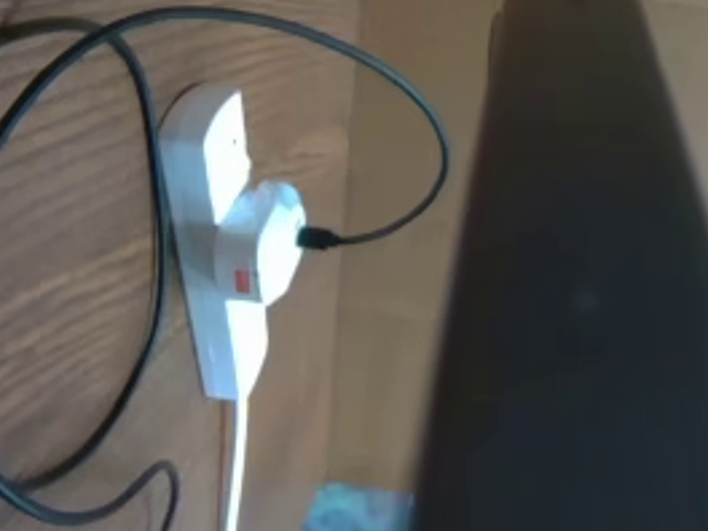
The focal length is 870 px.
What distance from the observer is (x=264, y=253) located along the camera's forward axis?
0.488 m

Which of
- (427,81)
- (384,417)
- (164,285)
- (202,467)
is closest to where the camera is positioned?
(164,285)

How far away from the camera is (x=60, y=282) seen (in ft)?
1.281

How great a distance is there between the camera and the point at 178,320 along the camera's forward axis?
1.715 feet

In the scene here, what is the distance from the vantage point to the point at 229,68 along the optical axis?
54.7 cm

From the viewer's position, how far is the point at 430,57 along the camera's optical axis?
918mm

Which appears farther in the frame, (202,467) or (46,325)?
(202,467)

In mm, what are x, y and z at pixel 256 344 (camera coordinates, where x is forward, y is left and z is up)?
(589, 58, -49)

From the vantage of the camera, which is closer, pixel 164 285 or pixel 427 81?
pixel 164 285

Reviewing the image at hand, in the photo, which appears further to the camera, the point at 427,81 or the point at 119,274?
the point at 427,81

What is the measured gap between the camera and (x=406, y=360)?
100.8 cm

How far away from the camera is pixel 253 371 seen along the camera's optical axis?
0.602m

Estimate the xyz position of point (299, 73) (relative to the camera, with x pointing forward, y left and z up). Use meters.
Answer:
(0.698, 0.040, 0.150)

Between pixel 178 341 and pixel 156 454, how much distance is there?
0.202 ft

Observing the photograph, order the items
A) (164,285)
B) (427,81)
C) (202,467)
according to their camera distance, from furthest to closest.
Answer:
(427,81), (202,467), (164,285)

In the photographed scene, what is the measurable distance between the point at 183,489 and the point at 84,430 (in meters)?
0.157

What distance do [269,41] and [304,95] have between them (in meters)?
0.110

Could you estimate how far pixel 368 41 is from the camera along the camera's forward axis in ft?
3.034

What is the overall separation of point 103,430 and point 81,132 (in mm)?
145

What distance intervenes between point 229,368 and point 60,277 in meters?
0.195

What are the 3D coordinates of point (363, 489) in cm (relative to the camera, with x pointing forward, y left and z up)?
(107.8, -1.7, -26.4)

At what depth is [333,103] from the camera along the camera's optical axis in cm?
84.1

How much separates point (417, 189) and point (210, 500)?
1.446 ft
